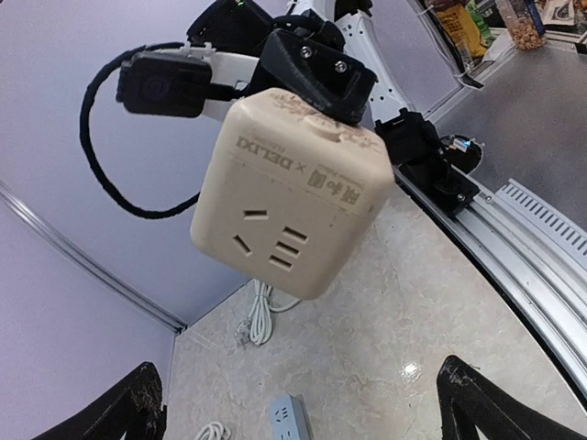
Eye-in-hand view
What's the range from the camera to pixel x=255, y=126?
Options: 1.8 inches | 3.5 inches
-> 3.5 inches
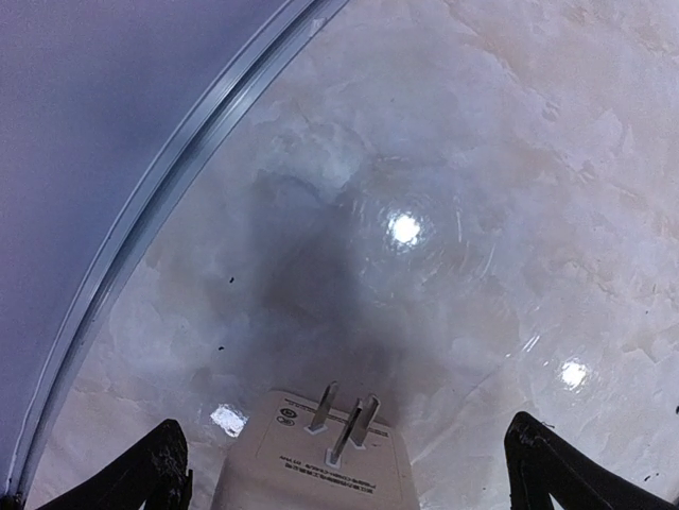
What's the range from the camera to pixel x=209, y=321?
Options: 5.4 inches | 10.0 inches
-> 5.4 inches
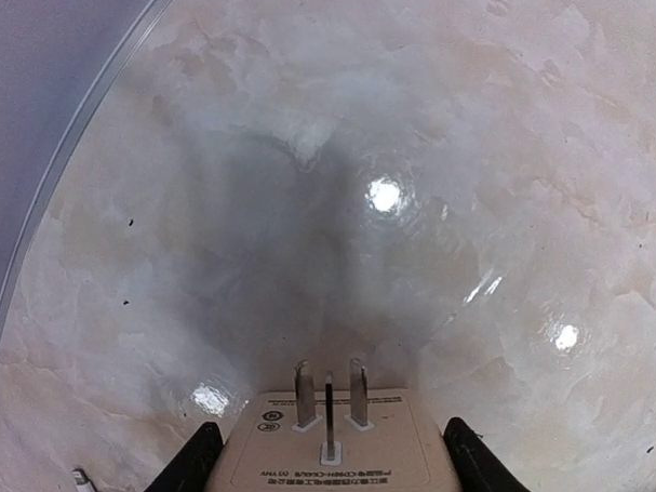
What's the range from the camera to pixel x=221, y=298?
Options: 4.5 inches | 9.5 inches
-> 4.5 inches
